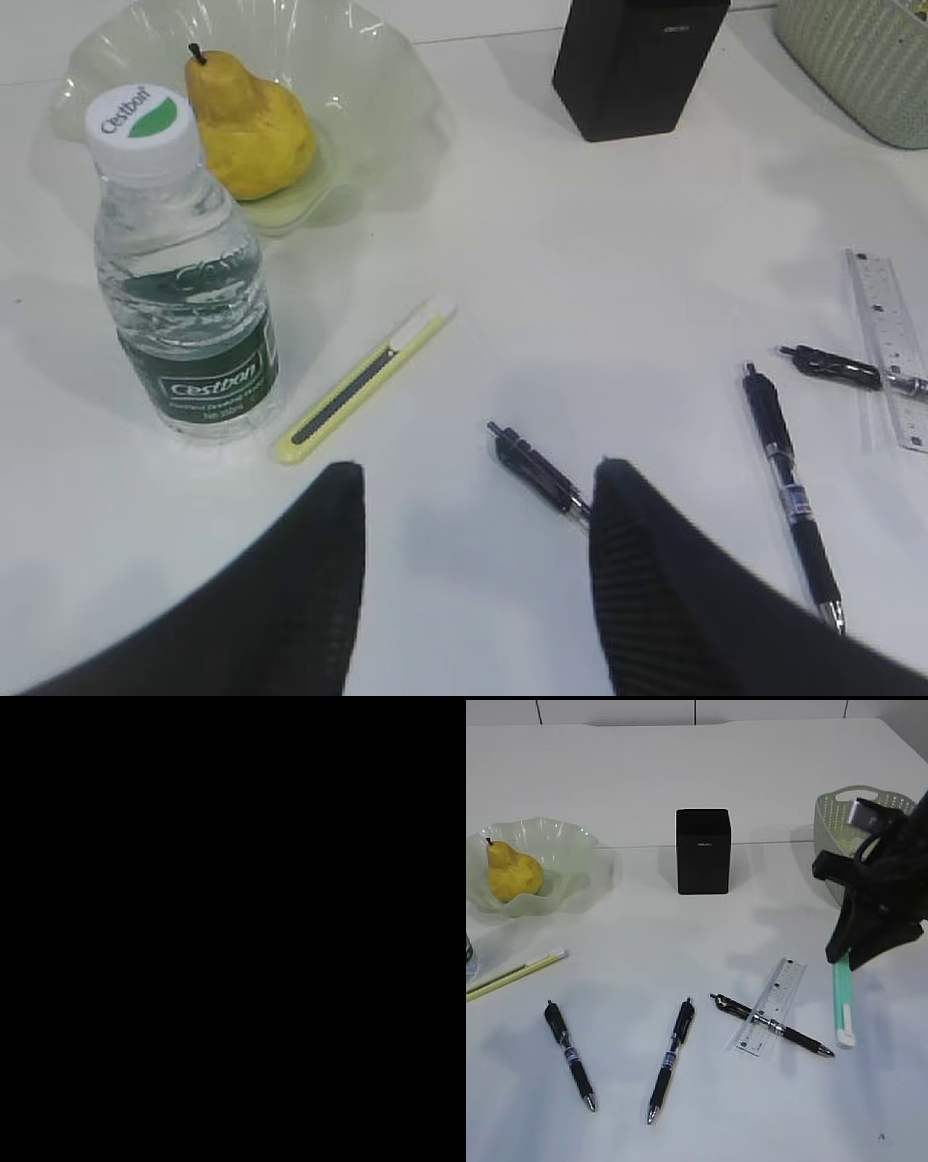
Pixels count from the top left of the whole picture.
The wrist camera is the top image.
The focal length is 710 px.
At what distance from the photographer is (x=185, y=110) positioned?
0.23 metres

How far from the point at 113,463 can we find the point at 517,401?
20.2 centimetres

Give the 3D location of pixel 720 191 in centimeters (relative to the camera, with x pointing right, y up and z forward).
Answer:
(17.9, 9.3, 50.4)

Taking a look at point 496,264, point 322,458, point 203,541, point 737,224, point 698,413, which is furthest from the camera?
point 737,224

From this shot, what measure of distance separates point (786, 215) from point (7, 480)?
48.6cm

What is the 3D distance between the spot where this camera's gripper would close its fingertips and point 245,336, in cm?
19.9

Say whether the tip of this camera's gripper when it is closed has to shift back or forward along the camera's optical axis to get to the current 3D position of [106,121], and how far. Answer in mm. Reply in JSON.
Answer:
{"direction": "forward", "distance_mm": 99}

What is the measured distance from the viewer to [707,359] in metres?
0.42

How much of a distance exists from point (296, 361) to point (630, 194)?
10.01 inches

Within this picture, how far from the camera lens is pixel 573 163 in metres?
0.50

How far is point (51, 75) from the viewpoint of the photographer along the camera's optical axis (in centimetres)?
49.6

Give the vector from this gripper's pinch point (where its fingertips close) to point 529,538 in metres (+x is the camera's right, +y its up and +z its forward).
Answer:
(0.029, -0.071, 0.222)

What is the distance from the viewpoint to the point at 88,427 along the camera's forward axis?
351 mm

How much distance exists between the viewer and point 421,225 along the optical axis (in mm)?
454

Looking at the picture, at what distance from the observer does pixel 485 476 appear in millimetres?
359

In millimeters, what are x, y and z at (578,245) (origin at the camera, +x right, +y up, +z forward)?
(72, 51, 459)

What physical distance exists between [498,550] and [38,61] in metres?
0.46

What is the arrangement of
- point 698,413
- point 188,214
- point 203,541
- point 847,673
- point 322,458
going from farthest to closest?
point 698,413
point 322,458
point 203,541
point 188,214
point 847,673

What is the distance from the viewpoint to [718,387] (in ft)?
1.33

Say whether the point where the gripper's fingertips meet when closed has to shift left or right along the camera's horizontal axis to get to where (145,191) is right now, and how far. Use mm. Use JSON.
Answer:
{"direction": "left", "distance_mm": 105}

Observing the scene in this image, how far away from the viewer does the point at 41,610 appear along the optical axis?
0.30 metres

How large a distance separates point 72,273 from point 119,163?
0.21 m

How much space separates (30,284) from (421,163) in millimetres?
245

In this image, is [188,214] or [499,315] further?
[499,315]

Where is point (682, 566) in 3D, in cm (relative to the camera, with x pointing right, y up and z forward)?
(2.5, -2.8, 8.5)

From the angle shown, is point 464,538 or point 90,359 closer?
point 464,538

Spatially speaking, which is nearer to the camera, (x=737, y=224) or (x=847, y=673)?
(x=847, y=673)
